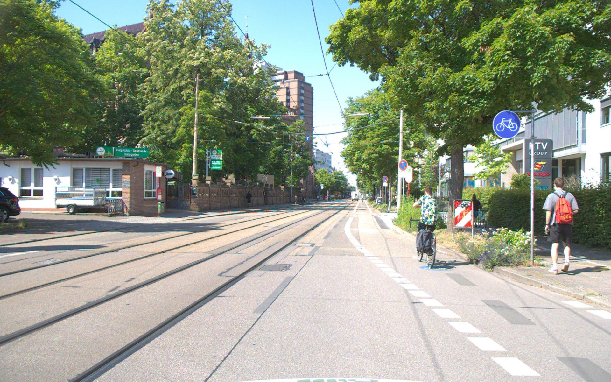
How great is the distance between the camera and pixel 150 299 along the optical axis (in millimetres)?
7500

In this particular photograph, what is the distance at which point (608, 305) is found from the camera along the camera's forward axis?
720 centimetres

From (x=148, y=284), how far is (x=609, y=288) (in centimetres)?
771

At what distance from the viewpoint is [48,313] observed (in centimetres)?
664

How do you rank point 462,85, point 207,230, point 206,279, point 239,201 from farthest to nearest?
point 239,201, point 207,230, point 462,85, point 206,279

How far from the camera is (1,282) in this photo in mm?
8899

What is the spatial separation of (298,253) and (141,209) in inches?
912

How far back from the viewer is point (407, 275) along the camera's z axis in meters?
9.75

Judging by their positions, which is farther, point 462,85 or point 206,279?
point 462,85

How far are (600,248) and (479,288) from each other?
7.74m

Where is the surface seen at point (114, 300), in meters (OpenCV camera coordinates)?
(-2.87, 1.58, 7.51)

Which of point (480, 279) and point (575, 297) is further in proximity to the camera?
point (480, 279)

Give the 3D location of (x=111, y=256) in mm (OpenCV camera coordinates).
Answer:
(-4900, 1617, 12661)

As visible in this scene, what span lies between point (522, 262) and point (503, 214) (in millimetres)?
13667

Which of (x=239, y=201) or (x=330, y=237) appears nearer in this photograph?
(x=330, y=237)

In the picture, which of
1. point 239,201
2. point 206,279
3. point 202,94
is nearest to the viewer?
point 206,279

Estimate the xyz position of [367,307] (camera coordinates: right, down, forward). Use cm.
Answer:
(76, 154, 694)

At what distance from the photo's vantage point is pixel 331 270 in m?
10.4

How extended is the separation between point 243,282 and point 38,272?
14.3ft

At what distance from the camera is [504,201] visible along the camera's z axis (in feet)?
78.8

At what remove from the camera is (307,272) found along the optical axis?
10129mm

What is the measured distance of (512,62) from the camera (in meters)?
10.4

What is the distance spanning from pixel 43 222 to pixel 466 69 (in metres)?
21.3
